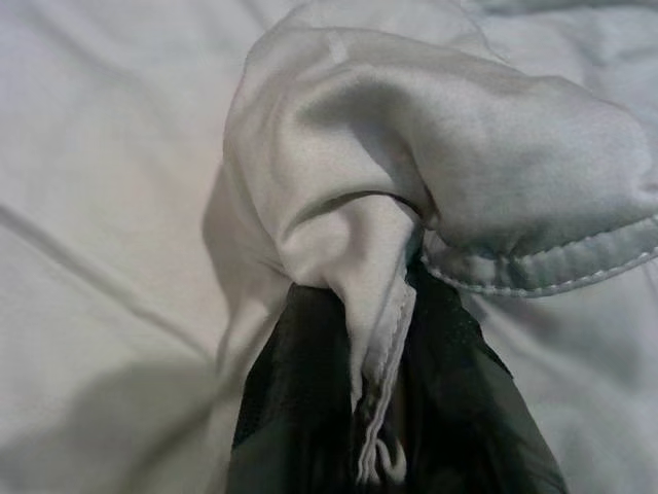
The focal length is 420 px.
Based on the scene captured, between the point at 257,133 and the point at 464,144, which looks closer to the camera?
the point at 464,144

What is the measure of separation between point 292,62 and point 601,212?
7.3cm

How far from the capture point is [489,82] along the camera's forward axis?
67 millimetres

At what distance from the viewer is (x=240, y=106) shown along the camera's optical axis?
0.111 metres

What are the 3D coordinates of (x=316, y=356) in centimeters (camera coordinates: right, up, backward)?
(-0.2, -1.6, -6.0)

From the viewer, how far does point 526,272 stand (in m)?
0.069

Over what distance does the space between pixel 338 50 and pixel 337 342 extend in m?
0.064

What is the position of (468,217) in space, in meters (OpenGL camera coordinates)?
(0.022, 0.005, -0.068)

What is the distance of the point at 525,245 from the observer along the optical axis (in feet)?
0.223

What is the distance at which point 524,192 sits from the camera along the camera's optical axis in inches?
2.50

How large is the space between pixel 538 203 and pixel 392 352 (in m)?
0.032

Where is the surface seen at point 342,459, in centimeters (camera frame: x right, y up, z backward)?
(0.1, -3.0, -5.8)

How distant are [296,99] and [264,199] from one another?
0.022 m

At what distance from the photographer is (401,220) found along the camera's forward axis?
0.237 feet

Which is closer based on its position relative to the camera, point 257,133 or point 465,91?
point 465,91

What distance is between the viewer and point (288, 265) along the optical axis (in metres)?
0.080

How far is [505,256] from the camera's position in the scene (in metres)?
0.070

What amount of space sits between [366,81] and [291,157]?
20mm

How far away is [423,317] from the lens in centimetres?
6.5

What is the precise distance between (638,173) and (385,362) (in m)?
0.049

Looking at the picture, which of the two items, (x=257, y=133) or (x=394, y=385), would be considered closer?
(x=394, y=385)
